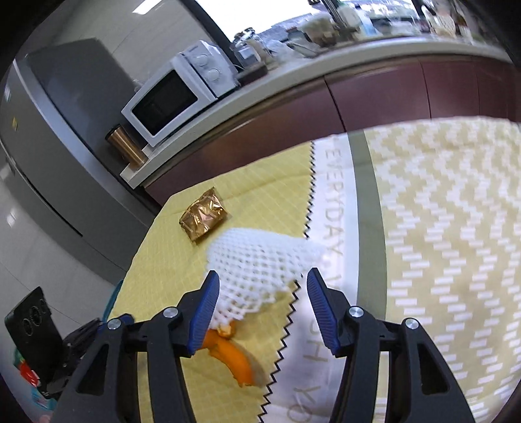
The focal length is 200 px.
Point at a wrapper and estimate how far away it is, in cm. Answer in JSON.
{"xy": [203, 220], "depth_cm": 27.3}
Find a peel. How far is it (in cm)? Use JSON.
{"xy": [232, 357], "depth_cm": 12.7}
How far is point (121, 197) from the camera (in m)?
0.615
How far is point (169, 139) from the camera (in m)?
0.674
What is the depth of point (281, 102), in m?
0.460
